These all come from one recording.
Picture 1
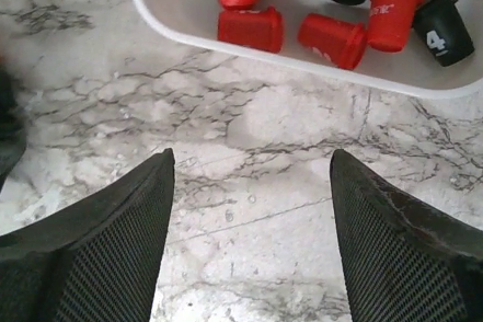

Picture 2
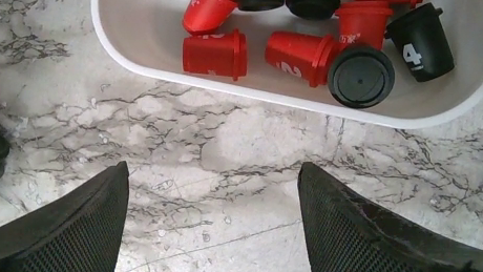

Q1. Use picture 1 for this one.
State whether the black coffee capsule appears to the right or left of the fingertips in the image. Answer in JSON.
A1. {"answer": "right"}

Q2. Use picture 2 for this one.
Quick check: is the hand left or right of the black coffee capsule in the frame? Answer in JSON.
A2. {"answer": "left"}

